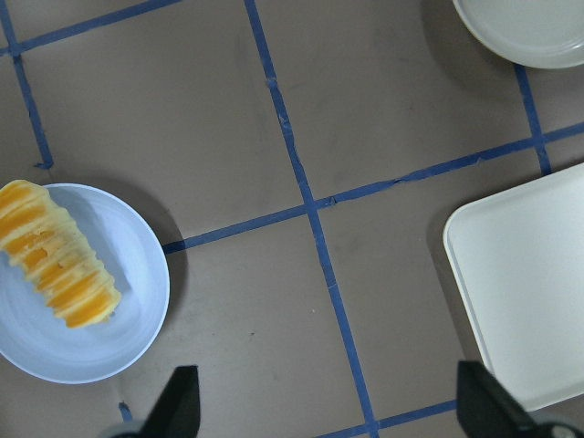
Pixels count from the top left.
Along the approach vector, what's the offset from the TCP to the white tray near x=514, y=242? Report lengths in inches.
About 10.5 in
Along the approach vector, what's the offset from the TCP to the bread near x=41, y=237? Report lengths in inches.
About 8.9 in
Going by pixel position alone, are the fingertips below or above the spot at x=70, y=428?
Above
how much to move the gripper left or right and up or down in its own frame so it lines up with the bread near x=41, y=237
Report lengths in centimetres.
Left by 24.2 cm and up by 2.1 cm
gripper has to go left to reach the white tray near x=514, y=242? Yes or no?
No
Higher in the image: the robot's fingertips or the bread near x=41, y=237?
The bread near x=41, y=237
